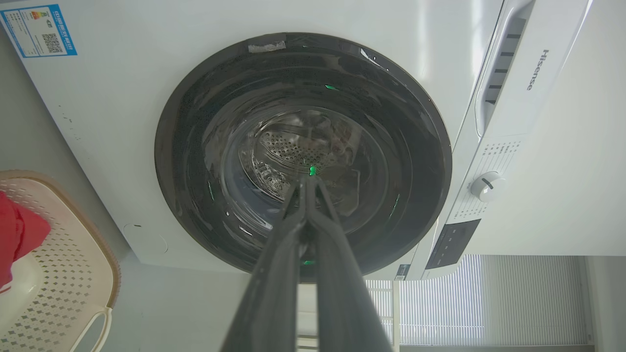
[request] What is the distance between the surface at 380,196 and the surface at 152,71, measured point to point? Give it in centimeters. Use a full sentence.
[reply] distance from the surface at 380,196 to the surface at 152,71 is roughly 43.3 cm
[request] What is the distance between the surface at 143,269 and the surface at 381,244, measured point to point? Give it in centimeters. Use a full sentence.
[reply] distance from the surface at 143,269 to the surface at 381,244 is roughly 67.2 cm
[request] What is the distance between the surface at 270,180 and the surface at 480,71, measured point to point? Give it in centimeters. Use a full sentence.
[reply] distance from the surface at 270,180 to the surface at 480,71 is roughly 40.4 cm
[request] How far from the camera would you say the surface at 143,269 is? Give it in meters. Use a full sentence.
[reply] The range from the camera to the surface at 143,269 is 0.676 m.
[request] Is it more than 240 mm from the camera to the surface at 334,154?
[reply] Yes.
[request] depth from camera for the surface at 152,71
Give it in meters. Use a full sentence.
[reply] The surface at 152,71 has a depth from the camera of 0.358 m.
